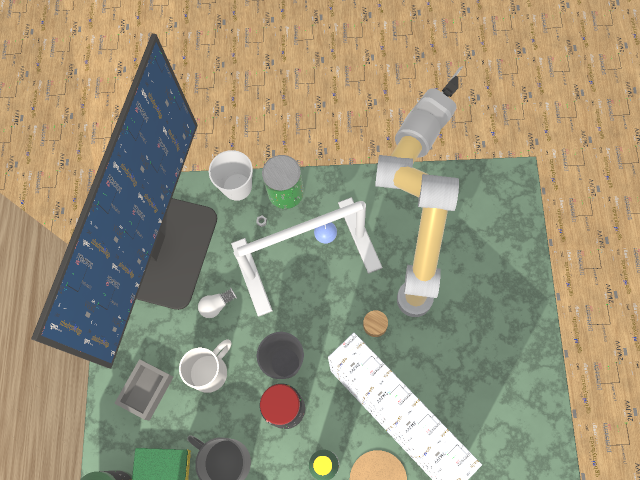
The real width of the jar at <282, 406> is roughly 0.08 m.
